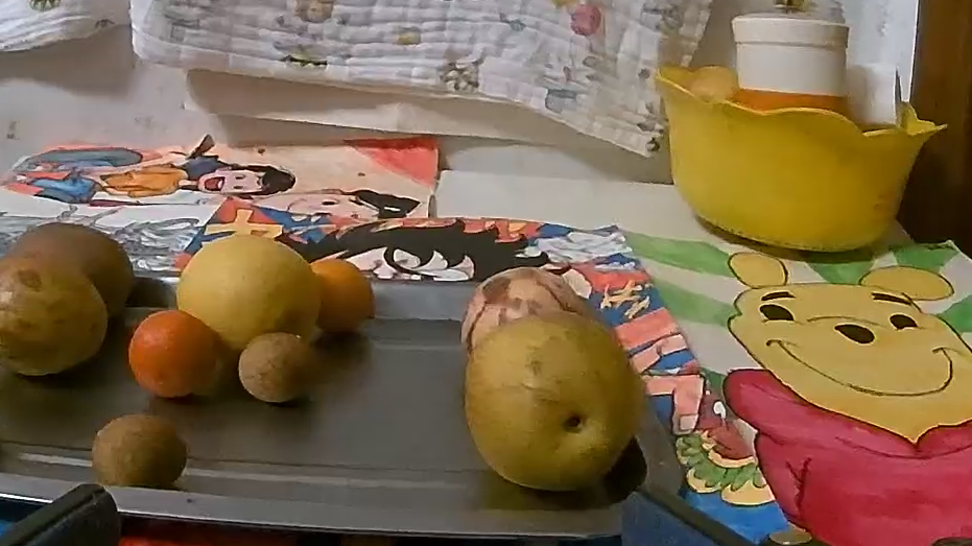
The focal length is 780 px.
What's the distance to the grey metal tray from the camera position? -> 28.6 centimetres.
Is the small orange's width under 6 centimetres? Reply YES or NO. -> YES.
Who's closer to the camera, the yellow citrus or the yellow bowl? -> The yellow citrus.
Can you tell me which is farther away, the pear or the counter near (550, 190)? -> The counter.
